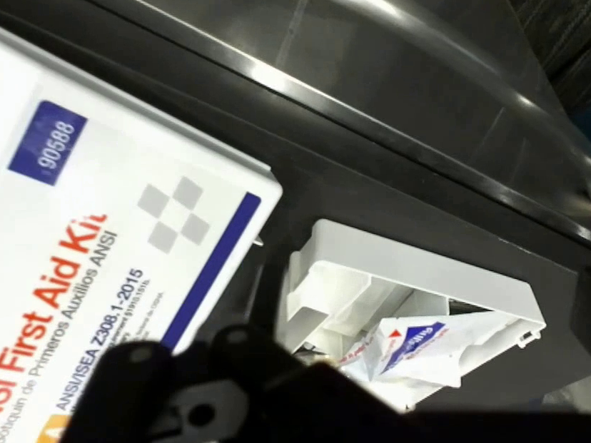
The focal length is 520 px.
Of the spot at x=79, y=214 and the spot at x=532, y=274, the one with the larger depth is the spot at x=532, y=274.
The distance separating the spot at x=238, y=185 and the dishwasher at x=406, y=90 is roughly 16 centimeters.
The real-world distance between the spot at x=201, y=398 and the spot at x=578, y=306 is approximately 11 centimeters.
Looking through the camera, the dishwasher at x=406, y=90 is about 38 centimeters away.
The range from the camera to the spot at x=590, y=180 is 45 centimeters.
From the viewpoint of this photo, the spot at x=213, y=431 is 11 centimeters away.
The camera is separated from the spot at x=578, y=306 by 15 centimeters.
